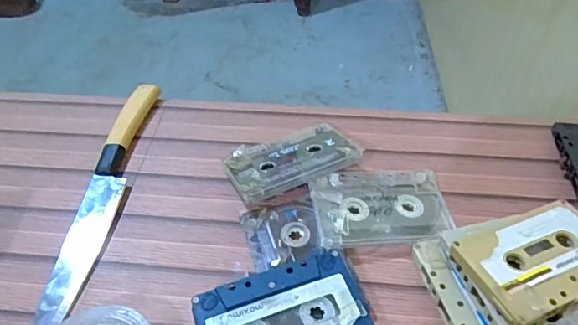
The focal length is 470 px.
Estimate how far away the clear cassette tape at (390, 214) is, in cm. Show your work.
Edge pixels: (314, 213), (445, 203)
Actual size: about 9.9 cm
Size in the image = sqrt((445 - 314)^2 + (213 - 203)^2) = 131 px
Depth = focal length * actual size / size in the image = 470 * 9.9 / 131 = 35.5 cm
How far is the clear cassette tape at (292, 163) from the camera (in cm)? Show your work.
Edge pixels: (234, 187), (355, 142)
Actual size: about 10.5 cm
Size in the image = sqrt((355 - 234)^2 + (187 - 142)^2) = 129 px
Depth = focal length * actual size / size in the image = 470 * 10.5 / 129 = 38.3 cm
